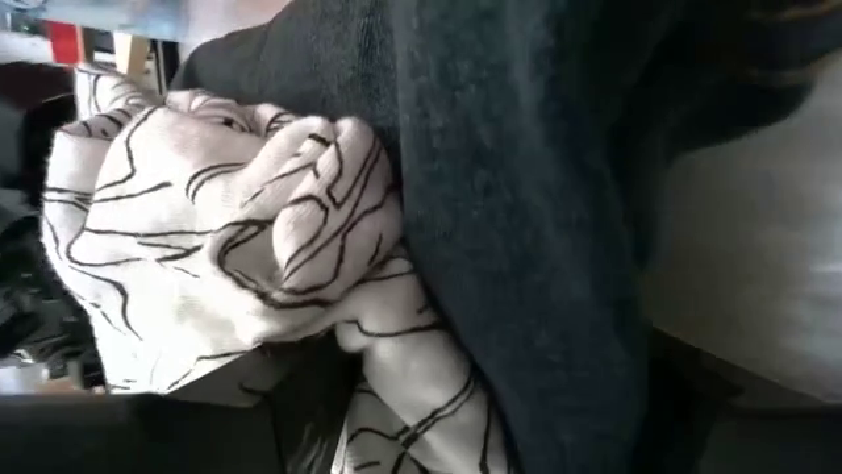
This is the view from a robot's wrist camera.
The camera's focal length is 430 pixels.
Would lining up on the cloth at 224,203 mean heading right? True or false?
False
